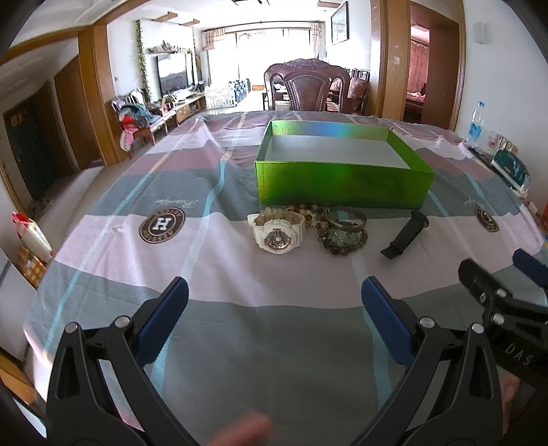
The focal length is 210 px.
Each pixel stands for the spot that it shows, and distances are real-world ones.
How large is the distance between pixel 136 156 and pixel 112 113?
2.696 feet

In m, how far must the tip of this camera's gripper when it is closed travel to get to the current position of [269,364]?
0.097

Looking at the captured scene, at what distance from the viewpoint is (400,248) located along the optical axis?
227 mm

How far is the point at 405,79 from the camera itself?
5.162 ft

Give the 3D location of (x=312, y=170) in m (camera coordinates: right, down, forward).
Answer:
(0.050, -0.063, 0.272)

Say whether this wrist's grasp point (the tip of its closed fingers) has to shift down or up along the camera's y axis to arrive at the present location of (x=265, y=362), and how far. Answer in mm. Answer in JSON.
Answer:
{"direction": "down", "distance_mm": 93}

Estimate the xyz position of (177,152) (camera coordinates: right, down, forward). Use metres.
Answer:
(-0.262, -0.174, 0.507)

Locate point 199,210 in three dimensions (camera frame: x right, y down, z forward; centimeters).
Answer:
(-11.8, -1.2, 31.8)

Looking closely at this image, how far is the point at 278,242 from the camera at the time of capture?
24.0cm

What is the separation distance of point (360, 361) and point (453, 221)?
0.969 ft

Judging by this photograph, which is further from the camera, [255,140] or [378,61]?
[378,61]

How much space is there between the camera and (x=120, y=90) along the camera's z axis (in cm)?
217.8

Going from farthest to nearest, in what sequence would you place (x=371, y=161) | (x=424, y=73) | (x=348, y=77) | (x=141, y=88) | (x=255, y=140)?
(x=424, y=73), (x=141, y=88), (x=348, y=77), (x=255, y=140), (x=371, y=161)

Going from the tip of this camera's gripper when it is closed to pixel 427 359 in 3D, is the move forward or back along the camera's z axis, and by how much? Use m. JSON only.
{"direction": "back", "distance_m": 0.089}

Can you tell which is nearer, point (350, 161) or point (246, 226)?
point (246, 226)

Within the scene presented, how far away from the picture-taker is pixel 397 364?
136mm

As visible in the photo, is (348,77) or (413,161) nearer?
(413,161)

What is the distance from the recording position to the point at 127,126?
2.231 meters

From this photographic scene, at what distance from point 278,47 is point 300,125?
18.157ft

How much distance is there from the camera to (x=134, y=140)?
7.873ft

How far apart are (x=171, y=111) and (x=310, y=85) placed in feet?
10.246

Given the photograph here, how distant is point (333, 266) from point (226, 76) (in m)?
5.910

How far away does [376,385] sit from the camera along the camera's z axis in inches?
4.94

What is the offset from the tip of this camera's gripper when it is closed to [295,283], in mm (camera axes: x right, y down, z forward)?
(22, 36, 88)

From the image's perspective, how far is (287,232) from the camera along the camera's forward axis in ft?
0.755

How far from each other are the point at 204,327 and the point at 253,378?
7.0 centimetres

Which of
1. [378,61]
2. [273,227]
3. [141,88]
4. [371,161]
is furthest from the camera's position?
[141,88]
